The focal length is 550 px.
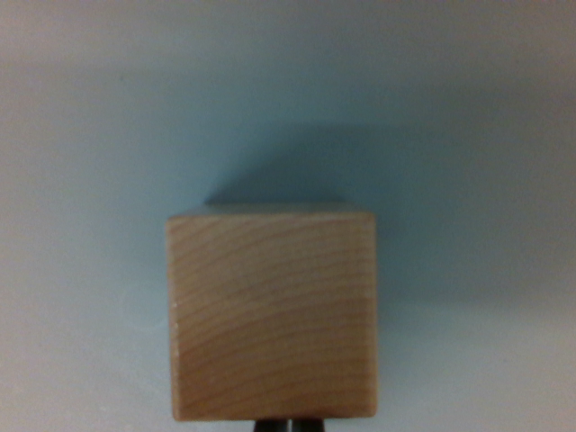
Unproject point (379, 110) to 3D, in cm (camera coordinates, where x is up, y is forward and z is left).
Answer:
(3.1, 15.1, -2.4)

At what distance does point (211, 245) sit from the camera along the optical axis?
0.112 m

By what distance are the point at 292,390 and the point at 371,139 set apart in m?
0.072

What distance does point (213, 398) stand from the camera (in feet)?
0.376

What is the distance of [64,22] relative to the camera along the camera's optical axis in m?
0.147

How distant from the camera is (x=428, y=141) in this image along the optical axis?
15.2 centimetres

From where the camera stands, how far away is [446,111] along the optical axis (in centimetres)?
15.1

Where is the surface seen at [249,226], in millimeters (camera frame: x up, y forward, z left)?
(-1, 111, 9)

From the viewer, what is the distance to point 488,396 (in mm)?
160

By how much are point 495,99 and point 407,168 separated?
3.0 centimetres

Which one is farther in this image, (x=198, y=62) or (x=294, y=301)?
(x=198, y=62)

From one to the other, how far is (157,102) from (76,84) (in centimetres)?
2.2

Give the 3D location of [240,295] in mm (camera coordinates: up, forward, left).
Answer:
(-15, 112, 10)

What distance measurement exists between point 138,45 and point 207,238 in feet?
0.219

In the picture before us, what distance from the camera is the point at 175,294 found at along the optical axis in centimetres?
11.3

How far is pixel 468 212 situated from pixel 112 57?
0.106 m

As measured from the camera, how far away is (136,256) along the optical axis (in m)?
0.155

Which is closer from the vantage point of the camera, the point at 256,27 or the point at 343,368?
the point at 343,368

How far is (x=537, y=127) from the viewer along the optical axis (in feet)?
0.498

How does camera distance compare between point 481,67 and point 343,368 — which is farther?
point 481,67

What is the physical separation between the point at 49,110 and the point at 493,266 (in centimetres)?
13.0
